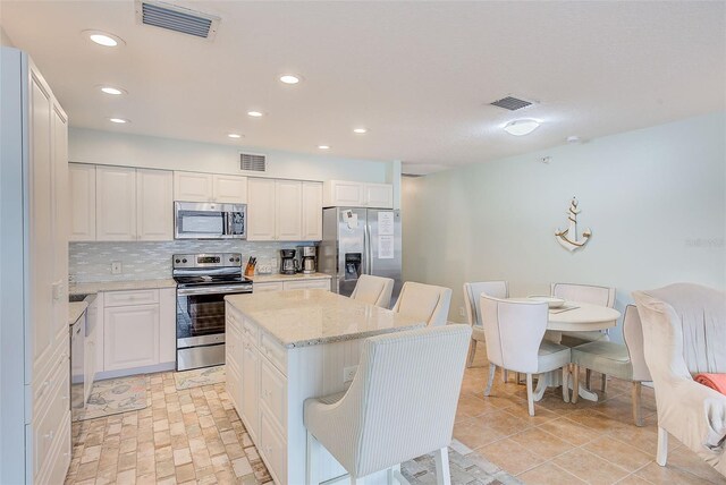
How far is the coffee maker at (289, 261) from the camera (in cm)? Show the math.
Edges: (290, 248), (290, 274)
True span ≈ 33.7 cm
Span in the image = 274 - 248 = 26 px
Focal length ≈ 390 px
Depth = focal length × true span / span in the image = 390 × 33.7 / 26 = 505.5 cm
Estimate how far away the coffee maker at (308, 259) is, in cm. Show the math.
Edges: (306, 245), (306, 273)
True span ≈ 38.2 cm
Span in the image = 273 - 245 = 28 px
Depth = focal length × true span / span in the image = 390 × 38.2 / 28 = 532.1 cm
